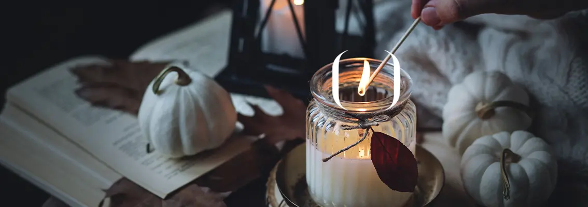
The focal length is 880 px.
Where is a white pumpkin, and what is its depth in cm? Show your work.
Location: (185, 113)
Edges: (139, 109), (236, 118)
Size in the image = √((236 − 139)² + (118 − 109)²) = 97 px
Physical size ≈ 8.2 cm
Depth = focal length × physical size ÷ size in the image = 880 × 8.2 ÷ 97 = 74.4 cm
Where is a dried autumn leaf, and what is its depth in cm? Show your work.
Location: (116, 83)
Edges: (76, 89), (168, 63)
Size in the image = √((168 − 76)² + (89 − 63)²) = 96 px
Physical size ≈ 9.5 cm
Depth = focal length × physical size ÷ size in the image = 880 × 9.5 ÷ 96 = 87.1 cm
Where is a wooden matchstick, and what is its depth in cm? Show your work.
Location: (394, 50)
Edges: (367, 84), (420, 16)
Size in the image = √((420 − 367)² + (84 − 16)²) = 86 px
Physical size ≈ 6.2 cm
Depth = focal length × physical size ÷ size in the image = 880 × 6.2 ÷ 86 = 63.4 cm
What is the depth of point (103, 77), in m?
0.890
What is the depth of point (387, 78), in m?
0.665
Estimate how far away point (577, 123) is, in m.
0.726
